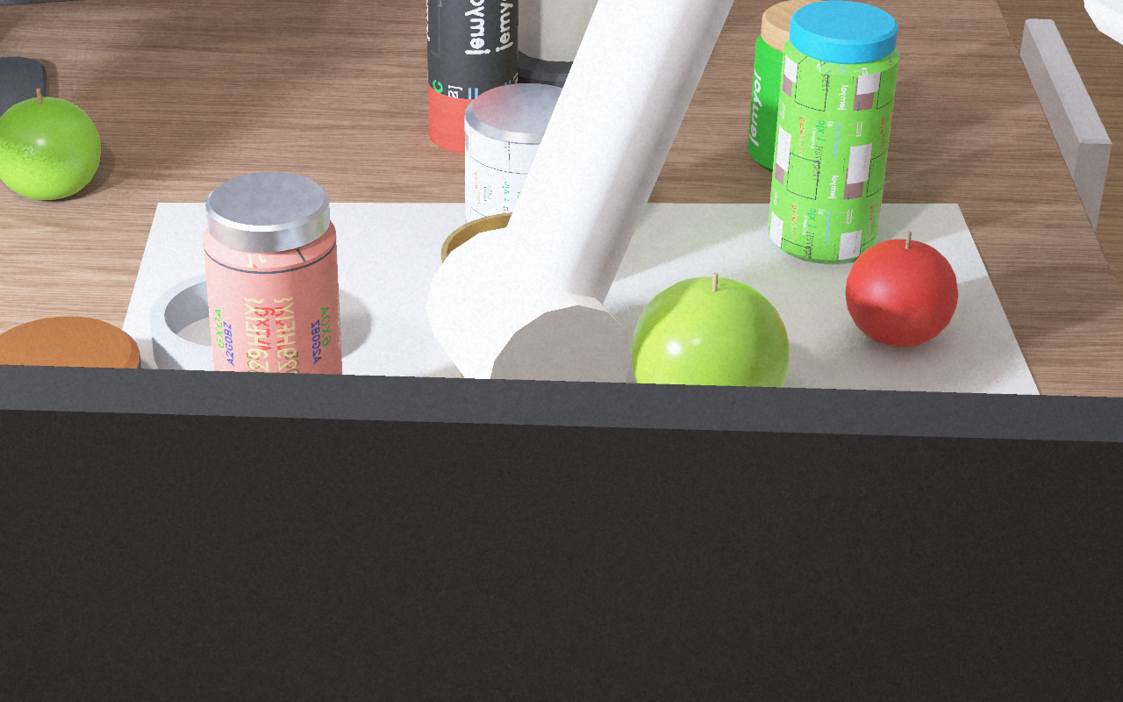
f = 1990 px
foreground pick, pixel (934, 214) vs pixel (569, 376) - pixel (569, 376)
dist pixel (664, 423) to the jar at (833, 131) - 0.696 m
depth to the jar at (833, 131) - 1.157 m
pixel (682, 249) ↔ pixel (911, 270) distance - 0.173 m
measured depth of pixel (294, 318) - 0.947 m
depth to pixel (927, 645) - 0.523 m
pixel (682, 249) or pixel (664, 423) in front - pixel (664, 423)
